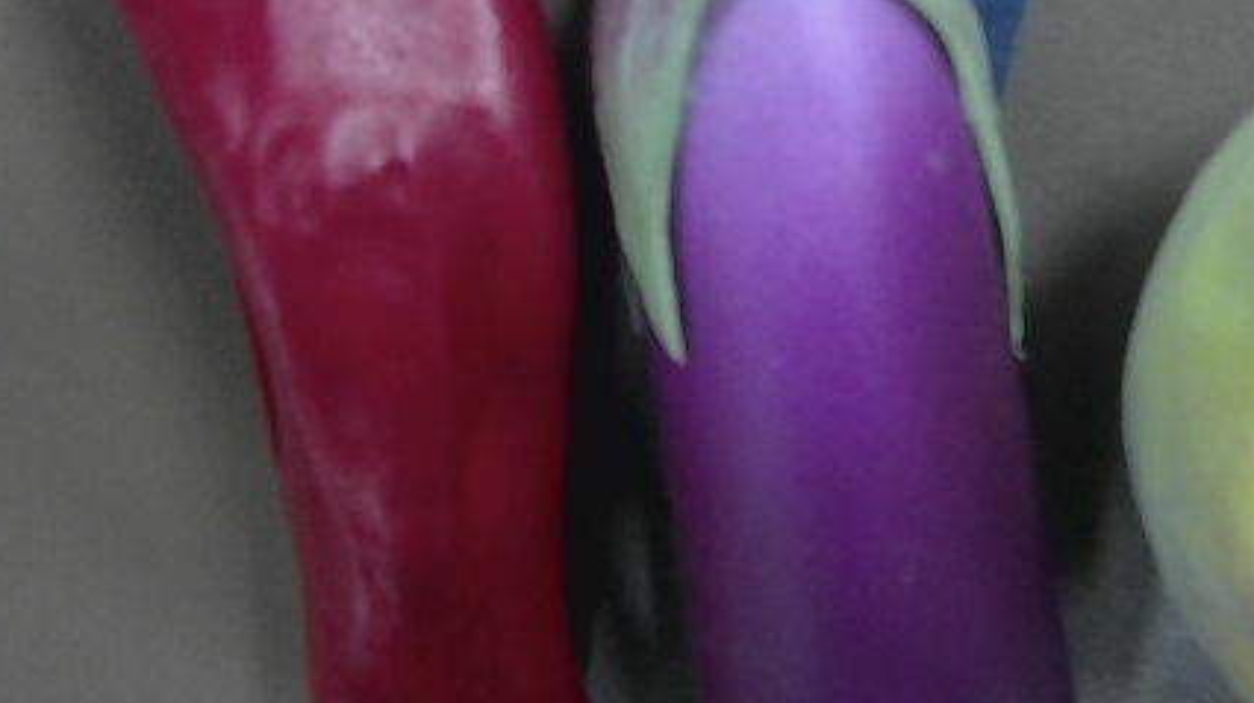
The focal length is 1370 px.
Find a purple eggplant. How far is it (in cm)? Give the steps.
Position in the image: (793, 83)
Edge pixels: (632, 269), (1009, 207)
Apparent size = sqrt((1009 - 632)^2 + (269 - 207)^2) = 382 px
Physical size: about 3.5 cm
Depth = focal length * physical size / apparent size = 1370 * 3.5 / 382 = 12.6 cm
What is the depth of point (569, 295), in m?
0.136
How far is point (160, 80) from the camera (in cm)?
12.4
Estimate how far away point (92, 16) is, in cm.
15.3
